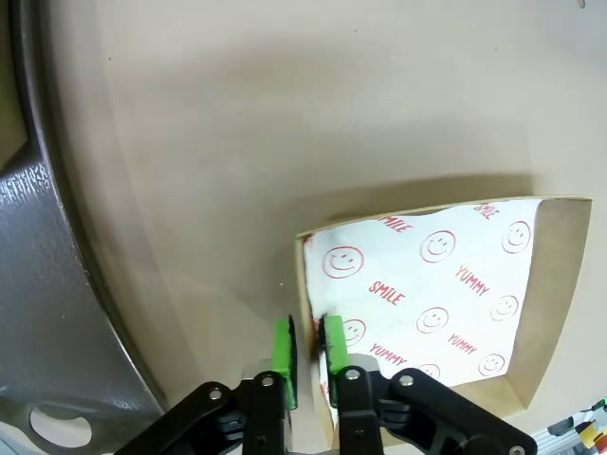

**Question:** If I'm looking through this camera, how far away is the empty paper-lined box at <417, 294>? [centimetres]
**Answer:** 15.4 cm.

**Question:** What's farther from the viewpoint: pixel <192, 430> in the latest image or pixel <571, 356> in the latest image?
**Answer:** Pixel <571, 356> in the latest image.

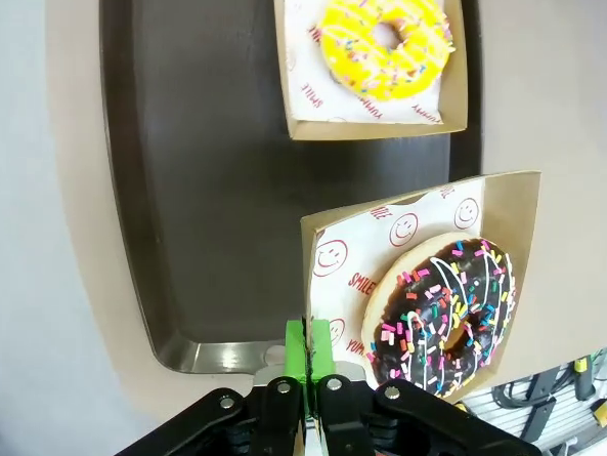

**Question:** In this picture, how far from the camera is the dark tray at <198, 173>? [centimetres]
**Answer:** 28.1 cm.

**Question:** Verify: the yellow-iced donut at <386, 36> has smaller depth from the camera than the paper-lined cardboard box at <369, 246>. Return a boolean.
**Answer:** False

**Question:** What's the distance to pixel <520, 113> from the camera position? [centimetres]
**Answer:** 28.3 cm.

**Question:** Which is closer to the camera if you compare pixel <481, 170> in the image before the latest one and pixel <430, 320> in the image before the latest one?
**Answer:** Pixel <481, 170> in the image before the latest one.

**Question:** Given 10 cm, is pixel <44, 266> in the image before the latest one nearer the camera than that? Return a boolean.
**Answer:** False

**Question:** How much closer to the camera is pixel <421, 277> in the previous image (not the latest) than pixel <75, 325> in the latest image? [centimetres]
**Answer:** 17.5 cm.

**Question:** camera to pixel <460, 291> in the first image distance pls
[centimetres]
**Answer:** 15.5 cm.

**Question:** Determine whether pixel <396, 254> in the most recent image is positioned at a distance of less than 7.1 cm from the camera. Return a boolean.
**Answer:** False

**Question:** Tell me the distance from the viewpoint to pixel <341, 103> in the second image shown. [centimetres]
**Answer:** 26.3 cm.

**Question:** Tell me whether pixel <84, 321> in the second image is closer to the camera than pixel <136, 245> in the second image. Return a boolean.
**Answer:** False

